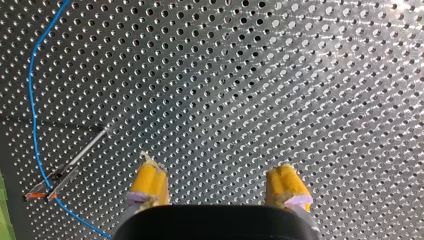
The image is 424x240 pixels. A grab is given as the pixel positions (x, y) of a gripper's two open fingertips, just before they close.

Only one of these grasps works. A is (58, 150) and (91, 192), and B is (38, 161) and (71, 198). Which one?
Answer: B

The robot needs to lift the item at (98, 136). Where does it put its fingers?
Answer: [[39, 167], [58, 195]]

